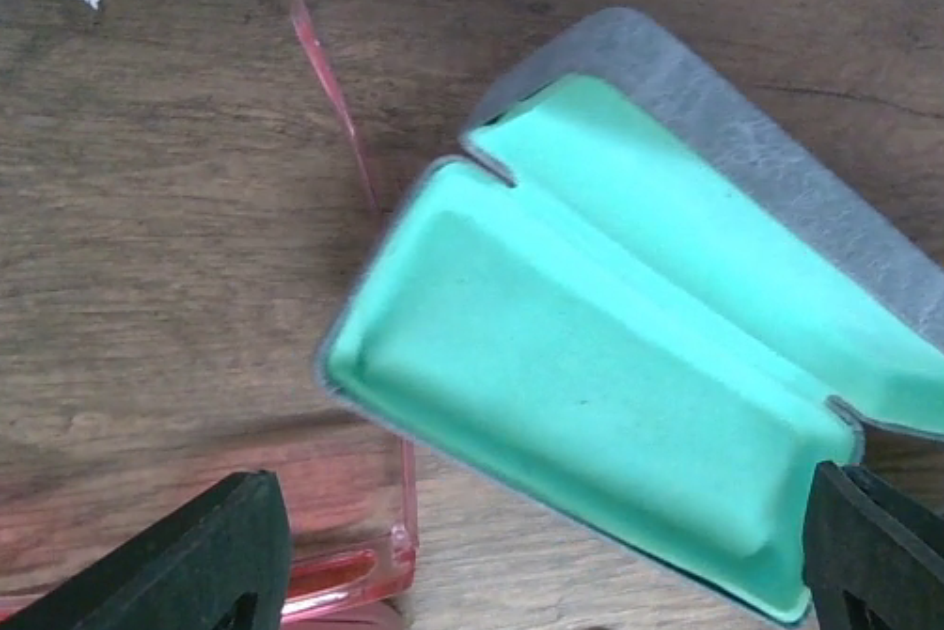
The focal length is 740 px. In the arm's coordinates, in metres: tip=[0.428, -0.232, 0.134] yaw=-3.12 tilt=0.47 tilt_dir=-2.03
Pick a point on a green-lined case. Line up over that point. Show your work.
Green-lined case: at (630, 307)
Spot straight below the gripper: (458, 365)
Offset right in the image ≈ 0.050 m
Offset up in the image ≈ 0.013 m
Image right, in the arm's axes = (cos(yaw), sin(yaw)) = (cos(-3.12), sin(-3.12)) = (-1.000, -0.022)
Image up, in the arm's axes = (-sin(yaw), cos(yaw)) = (0.022, -1.000)
Move = offset right × image right + offset up × image up = 0.050 × (-1.000, -0.022) + 0.013 × (0.022, -1.000) = (-0.050, -0.014) m
New position = tip + move = (0.428, -0.232) + (-0.050, -0.014) = (0.378, -0.246) m
Distance to move = √((-0.050)² + (-0.014)²) = 0.052 m
Lined up before moving (within 0.02 m)? 0.052 ≥ 0.02, so no
